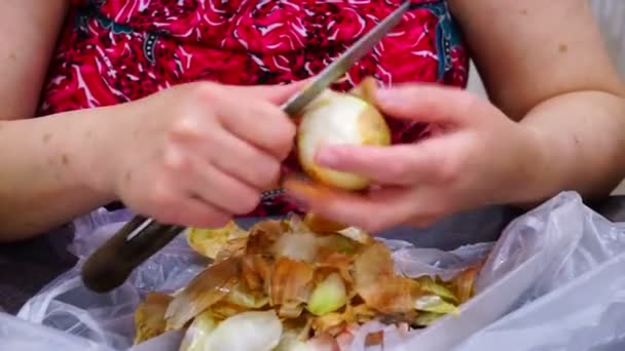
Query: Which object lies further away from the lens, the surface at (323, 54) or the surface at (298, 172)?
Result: surface at (323, 54)
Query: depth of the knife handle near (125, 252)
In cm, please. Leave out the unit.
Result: 87
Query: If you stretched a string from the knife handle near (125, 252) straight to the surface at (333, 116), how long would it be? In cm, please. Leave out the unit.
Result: 17
